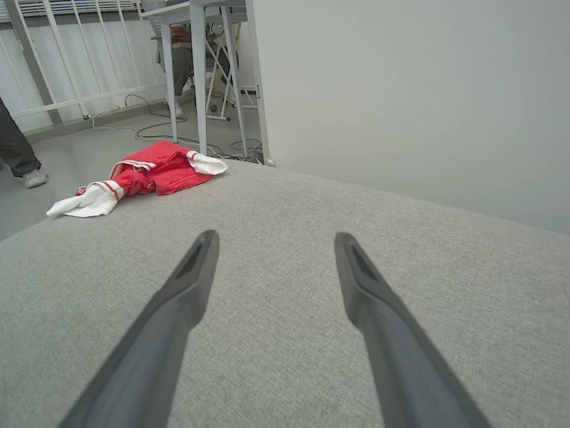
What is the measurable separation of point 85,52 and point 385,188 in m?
3.016

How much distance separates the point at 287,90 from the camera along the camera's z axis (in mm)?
737

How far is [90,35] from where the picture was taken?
2.413 metres

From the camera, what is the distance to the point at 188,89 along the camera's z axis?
285.3 cm

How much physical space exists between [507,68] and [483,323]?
419 millimetres

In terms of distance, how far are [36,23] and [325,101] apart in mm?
2837

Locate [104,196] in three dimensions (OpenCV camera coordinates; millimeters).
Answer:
(-275, -27, 423)

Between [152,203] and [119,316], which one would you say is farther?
[152,203]

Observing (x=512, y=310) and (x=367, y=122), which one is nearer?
(x=512, y=310)

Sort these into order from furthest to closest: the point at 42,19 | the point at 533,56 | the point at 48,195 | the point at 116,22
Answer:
the point at 116,22 → the point at 42,19 → the point at 48,195 → the point at 533,56

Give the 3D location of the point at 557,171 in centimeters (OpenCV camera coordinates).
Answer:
(42.2, -6.6, 46.1)

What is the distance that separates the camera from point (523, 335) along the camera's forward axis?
211mm

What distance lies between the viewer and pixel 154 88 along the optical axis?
9.659ft

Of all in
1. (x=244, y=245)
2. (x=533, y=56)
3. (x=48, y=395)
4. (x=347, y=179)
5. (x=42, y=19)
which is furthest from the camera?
(x=42, y=19)

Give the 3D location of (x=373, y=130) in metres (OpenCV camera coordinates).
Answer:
(0.188, -0.178, 0.633)

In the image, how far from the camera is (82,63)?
244.3cm

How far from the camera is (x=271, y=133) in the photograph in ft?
2.770

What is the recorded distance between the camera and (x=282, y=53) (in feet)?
2.280

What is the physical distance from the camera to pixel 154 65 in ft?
9.495

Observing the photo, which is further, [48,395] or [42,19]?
[42,19]

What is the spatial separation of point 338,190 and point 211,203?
7.39 inches

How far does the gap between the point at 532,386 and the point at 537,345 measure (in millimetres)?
35

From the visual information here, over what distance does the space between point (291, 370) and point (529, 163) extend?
515mm
